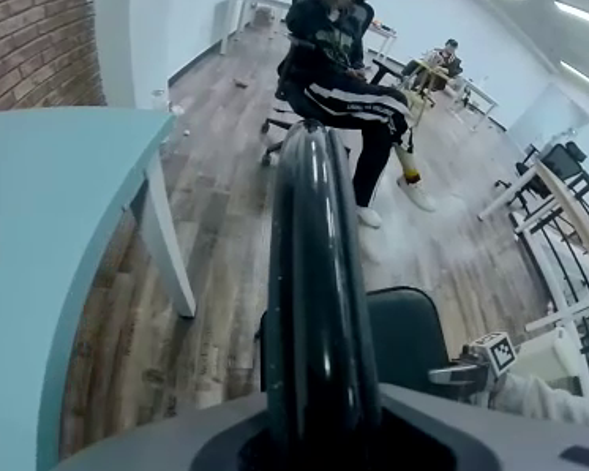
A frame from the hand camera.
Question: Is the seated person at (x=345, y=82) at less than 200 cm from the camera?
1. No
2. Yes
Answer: 2

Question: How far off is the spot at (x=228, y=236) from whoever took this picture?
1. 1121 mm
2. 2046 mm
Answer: 1

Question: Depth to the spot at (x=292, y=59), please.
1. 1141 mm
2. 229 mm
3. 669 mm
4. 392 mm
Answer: 1

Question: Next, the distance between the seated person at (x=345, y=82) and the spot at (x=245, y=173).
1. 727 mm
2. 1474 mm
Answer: 1

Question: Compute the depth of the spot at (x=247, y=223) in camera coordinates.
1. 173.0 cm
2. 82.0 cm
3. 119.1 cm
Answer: 3

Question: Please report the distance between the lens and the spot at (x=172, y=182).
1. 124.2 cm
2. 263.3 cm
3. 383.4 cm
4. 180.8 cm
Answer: 1

